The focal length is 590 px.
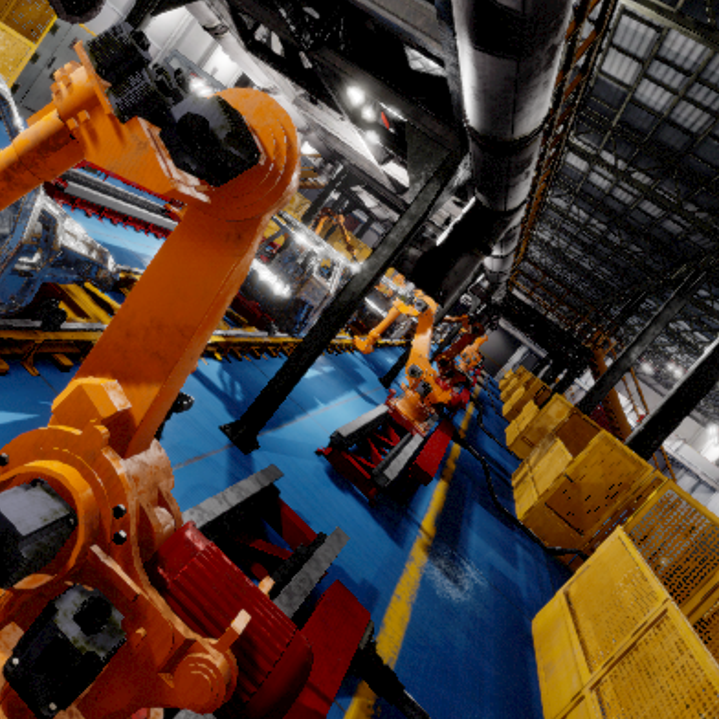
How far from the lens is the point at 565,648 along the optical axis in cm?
628

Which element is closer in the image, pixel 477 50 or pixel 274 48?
pixel 477 50

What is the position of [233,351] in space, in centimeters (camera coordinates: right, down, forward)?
(-171, -15, 777)

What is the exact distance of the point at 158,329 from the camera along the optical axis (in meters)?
1.76

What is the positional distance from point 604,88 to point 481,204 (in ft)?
39.7

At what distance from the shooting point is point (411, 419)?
981cm

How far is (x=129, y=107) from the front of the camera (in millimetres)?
1431

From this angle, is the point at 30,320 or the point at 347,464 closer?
the point at 30,320

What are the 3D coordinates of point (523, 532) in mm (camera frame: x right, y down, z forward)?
(2754, 2887, 10985)

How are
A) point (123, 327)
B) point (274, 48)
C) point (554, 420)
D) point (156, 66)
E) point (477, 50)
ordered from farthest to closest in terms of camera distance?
point (554, 420) > point (274, 48) > point (477, 50) > point (123, 327) > point (156, 66)

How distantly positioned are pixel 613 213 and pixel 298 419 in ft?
67.4

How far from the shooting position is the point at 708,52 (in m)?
11.4

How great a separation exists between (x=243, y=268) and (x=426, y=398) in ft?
27.2

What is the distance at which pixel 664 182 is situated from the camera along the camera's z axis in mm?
18090

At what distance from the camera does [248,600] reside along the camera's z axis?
1.76m

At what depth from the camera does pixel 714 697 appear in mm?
4125

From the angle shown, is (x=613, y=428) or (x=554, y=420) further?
(x=613, y=428)

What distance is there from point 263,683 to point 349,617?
5.96 feet

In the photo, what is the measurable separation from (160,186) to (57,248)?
2.34 m

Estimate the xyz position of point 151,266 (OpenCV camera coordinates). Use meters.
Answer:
(-0.67, -0.30, 1.78)

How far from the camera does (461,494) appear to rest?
1017 centimetres

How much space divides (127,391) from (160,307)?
27cm

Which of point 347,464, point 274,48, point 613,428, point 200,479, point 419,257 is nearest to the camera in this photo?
point 200,479
